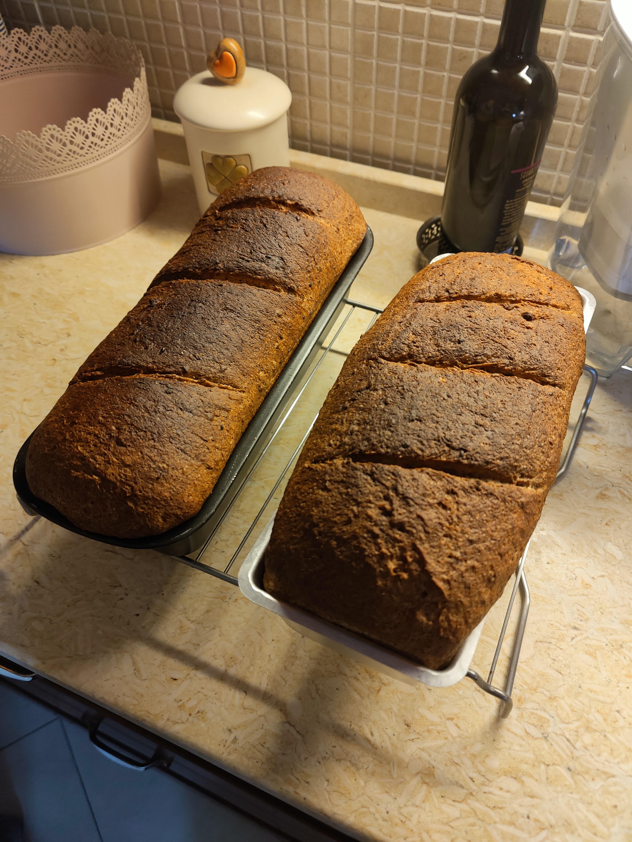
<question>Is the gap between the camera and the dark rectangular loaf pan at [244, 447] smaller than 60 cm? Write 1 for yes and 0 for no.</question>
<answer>1</answer>
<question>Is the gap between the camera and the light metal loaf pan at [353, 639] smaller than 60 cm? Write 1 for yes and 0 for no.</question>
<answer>1</answer>
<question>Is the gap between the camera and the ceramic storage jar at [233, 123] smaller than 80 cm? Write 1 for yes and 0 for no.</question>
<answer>1</answer>
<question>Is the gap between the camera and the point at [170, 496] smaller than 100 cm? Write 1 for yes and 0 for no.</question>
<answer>1</answer>
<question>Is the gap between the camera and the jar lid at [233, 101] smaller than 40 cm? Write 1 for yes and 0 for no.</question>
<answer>0</answer>
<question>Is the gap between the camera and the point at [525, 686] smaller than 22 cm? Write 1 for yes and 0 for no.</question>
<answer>0</answer>
